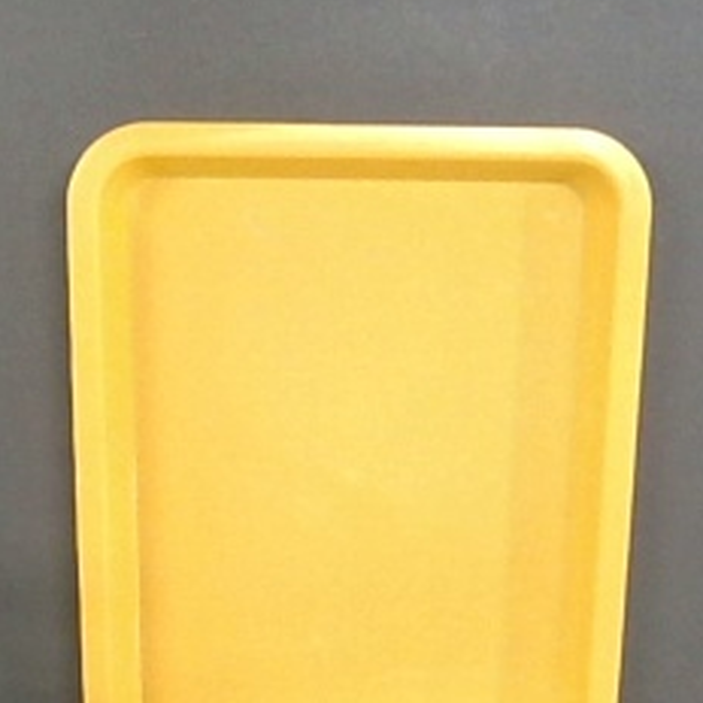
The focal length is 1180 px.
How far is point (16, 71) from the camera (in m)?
0.543
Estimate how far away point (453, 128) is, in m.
0.524
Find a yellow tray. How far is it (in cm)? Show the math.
Pixel: (356, 468)
Opposite edges: (74, 466), (634, 466)
Apparent size = 634 - 74 = 560 px
Real size ≈ 26.5 cm
Depth = focal length * real size / apparent size = 1180 * 26.5 / 560 = 55.8 cm
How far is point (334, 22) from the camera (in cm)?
54.0
